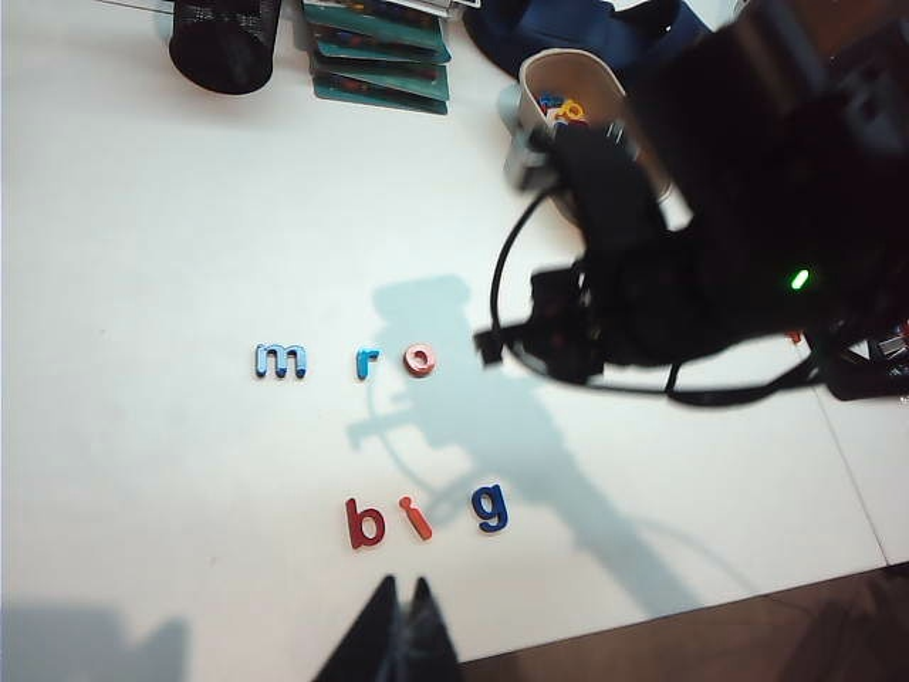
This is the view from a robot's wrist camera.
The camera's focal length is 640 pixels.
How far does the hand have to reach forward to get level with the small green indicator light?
13.6 cm
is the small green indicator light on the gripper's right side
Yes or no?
yes
